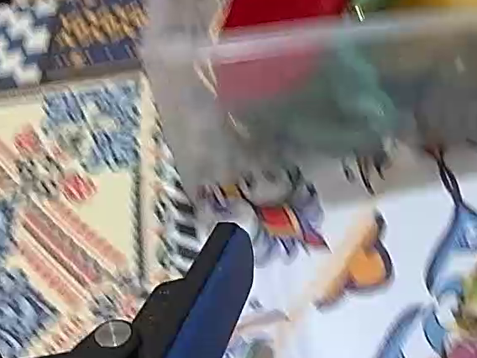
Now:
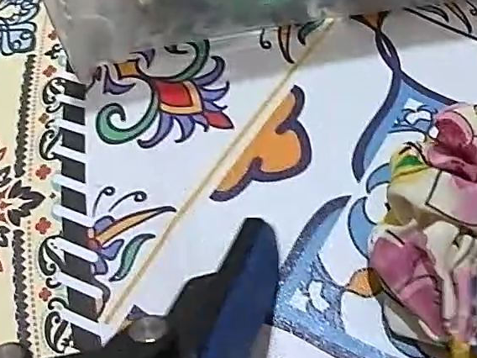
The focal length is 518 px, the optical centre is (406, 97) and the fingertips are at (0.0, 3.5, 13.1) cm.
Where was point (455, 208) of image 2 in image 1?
out of view
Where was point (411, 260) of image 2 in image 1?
out of view
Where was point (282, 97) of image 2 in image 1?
[367, 224]
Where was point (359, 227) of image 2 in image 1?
[431, 330]
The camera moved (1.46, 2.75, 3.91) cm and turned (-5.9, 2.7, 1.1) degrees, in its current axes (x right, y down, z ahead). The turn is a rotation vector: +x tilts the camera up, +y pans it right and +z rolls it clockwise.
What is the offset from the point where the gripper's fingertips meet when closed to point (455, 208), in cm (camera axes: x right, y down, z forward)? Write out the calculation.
Match in image 1: out of view, so can't triangulate
Estimated depth ≈ 11.8 cm
Right of the camera = (x − centre x) × depth ÷ focal length = (455 − 406) × 11.8 ÷ 518 = 1.1 cm
Down from the camera = (y − centre y) × depth ÷ focal length = (208 − 97) × 11.8 ÷ 518 = 2.5 cm
Offset = (right, down, depth) − fingertips = (1.1, 2.5, 11.8) − (0.0, 3.5, 13.1) = (1.1, -1.0, -1.3) cm
Would the fingertips close on that exact spot? maybe
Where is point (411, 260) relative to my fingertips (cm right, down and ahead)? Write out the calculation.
Match in image 1: out of view, so can't triangulate
Estimated depth ≈ 11.4 cm
Right of the camera = (x − centre x) × depth ÷ focal length = (411 − 406) × 11.4 ÷ 518 = 0.1 cm
Down from the camera = (y − centre y) × depth ÷ focal length = (260 − 97) × 11.4 ÷ 518 = 3.6 cm
Offset = (right, down, depth) − fingertips = (0.1, 3.6, 11.4) − (0.0, 3.5, 13.1) = (0.1, 0.1, -1.7) cm
Would the fingertips close on that exact spot? yes
